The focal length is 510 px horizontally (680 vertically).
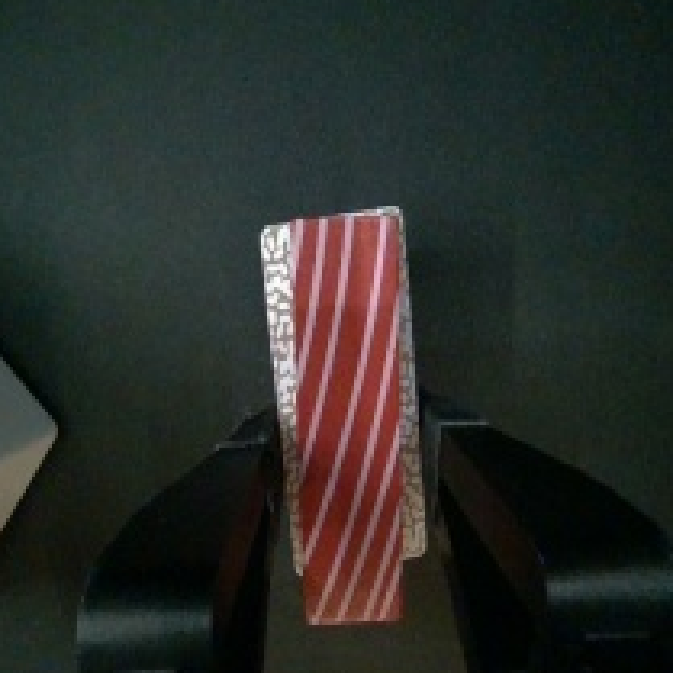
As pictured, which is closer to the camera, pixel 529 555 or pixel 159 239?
pixel 529 555

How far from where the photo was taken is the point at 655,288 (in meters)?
0.177

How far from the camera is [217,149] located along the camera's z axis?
0.190m

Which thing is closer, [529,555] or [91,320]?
[529,555]

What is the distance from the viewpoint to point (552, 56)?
17.7 centimetres

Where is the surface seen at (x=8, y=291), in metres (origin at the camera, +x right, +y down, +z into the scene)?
(-0.135, -0.014, 0.203)

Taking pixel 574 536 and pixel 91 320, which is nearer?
pixel 574 536

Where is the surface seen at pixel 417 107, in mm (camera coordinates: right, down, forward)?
(29, -61, 183)

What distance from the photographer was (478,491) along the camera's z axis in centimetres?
9.5

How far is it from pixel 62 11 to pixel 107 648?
19.2 centimetres

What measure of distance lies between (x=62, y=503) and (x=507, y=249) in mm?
193

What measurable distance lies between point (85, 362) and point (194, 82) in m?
0.094

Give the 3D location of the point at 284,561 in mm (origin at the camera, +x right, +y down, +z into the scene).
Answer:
(-21, 67, 198)

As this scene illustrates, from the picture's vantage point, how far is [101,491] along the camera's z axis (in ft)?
0.668

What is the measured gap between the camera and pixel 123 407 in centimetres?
20.0

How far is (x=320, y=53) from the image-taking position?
7.27 inches

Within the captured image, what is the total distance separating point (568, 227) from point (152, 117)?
15.5cm

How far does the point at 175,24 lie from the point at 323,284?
0.407ft

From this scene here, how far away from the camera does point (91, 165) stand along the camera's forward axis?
0.196 meters

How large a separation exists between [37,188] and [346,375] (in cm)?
15.7

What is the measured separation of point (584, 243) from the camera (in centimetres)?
17.8
